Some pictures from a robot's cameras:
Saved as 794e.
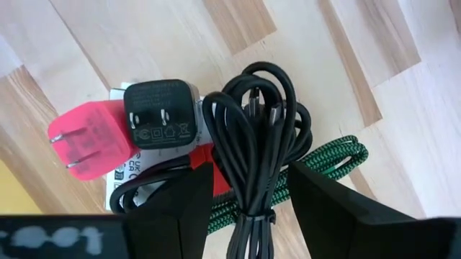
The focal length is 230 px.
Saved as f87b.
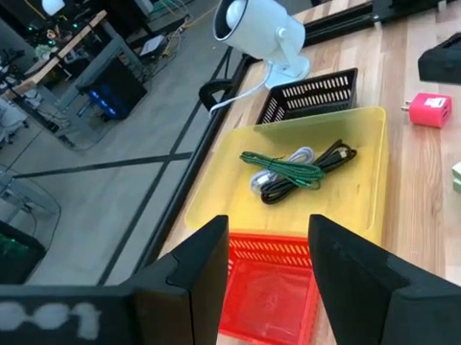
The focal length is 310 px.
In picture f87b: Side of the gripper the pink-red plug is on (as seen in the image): right
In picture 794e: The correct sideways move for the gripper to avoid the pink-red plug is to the right.
